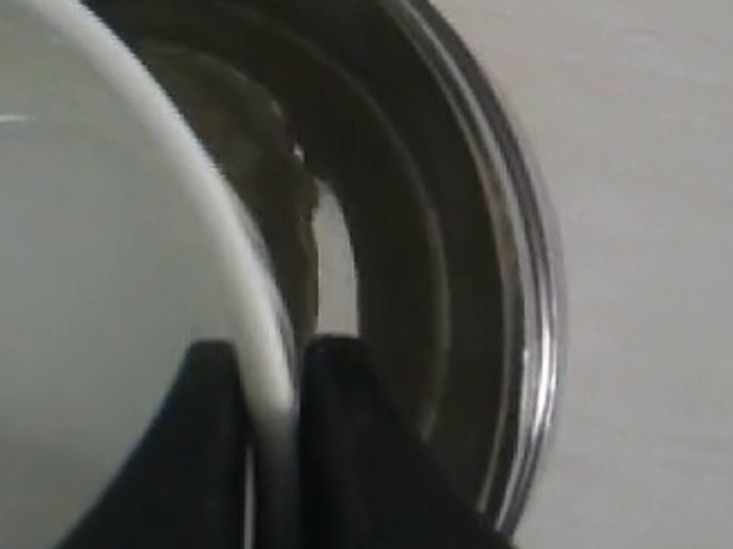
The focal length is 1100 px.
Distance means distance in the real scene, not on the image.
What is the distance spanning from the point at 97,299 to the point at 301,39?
0.05 m

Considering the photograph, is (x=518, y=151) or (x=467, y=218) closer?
(x=467, y=218)

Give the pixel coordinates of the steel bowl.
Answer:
[429, 196]

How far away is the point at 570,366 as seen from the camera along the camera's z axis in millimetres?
221

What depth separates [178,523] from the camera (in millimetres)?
82

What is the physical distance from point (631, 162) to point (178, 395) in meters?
0.14

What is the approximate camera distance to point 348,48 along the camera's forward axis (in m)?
0.16

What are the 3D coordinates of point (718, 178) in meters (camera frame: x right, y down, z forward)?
(0.065, -0.018, 0.212)

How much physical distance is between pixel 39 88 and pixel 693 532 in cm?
14.4

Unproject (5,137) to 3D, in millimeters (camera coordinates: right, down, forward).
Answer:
(-48, -18, 144)

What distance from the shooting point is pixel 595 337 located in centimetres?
22.0

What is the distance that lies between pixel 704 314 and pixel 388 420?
0.13 m

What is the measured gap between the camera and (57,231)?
14.3 centimetres

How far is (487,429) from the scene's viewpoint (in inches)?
5.97

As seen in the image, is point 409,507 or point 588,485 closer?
point 409,507

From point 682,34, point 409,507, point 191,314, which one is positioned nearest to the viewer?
point 409,507

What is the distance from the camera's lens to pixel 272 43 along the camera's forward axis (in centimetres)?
16.7

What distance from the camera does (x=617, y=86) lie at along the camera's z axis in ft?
0.71
